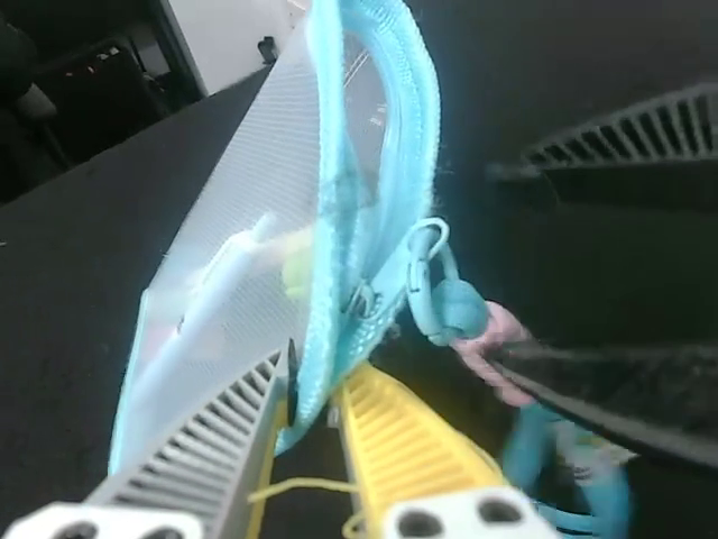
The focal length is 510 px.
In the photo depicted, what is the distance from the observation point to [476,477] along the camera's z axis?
86 mm

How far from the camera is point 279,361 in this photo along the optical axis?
0.123m

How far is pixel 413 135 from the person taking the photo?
0.463 feet

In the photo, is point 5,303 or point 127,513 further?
point 5,303

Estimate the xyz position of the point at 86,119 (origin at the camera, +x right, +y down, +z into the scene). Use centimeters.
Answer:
(-32.3, -17.8, 60.4)

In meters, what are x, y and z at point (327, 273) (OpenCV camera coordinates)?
(-0.008, 0.001, 0.120)

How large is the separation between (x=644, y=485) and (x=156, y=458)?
0.678ft

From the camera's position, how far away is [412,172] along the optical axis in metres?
0.140

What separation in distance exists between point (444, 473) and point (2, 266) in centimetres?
44.4

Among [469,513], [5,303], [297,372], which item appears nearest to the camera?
[469,513]

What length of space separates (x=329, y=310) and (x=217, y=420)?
3.4cm

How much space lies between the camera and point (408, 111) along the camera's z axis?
5.57 inches

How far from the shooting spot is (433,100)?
0.140 m

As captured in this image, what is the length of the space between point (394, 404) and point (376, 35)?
100 millimetres

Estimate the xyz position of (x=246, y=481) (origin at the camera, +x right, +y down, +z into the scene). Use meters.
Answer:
(-0.021, 0.038, 0.093)

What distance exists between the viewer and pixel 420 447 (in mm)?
95

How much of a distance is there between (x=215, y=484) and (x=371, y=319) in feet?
0.174

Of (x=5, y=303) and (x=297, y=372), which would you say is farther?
(x=5, y=303)

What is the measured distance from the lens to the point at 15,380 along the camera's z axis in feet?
1.075

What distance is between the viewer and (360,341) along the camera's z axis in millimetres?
123

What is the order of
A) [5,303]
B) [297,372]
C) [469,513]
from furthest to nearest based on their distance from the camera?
[5,303]
[297,372]
[469,513]

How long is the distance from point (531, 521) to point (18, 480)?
0.306m

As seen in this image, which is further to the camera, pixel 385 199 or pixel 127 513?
pixel 385 199
